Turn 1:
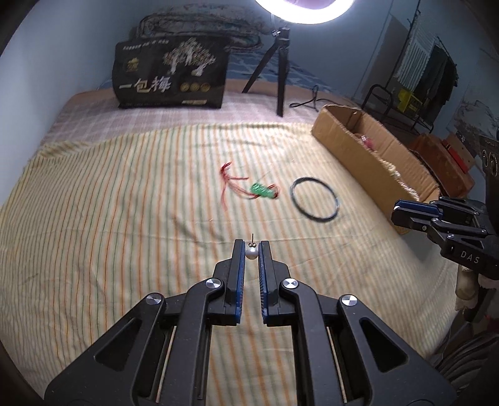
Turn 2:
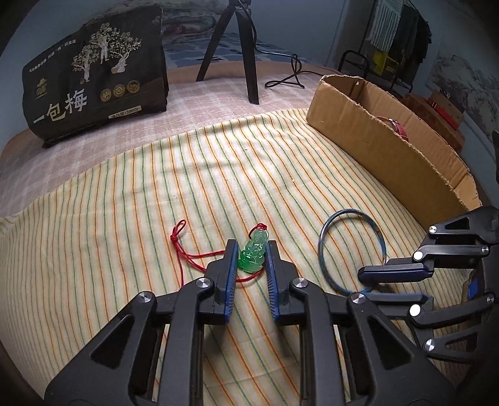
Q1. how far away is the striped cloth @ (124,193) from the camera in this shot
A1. 135 millimeters

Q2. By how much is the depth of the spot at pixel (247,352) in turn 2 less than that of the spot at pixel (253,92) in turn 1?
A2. 363 millimeters

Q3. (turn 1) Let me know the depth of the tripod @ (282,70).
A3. 341 millimeters

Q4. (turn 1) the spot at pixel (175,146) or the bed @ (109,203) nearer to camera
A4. the bed @ (109,203)

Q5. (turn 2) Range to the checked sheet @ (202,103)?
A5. 236 millimeters

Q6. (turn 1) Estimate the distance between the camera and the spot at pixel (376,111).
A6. 1892 millimeters

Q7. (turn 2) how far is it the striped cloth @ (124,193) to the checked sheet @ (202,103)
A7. 166 millimeters

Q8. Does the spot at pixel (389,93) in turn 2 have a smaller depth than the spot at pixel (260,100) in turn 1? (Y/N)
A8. N

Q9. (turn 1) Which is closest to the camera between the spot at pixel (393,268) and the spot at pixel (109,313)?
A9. the spot at pixel (109,313)

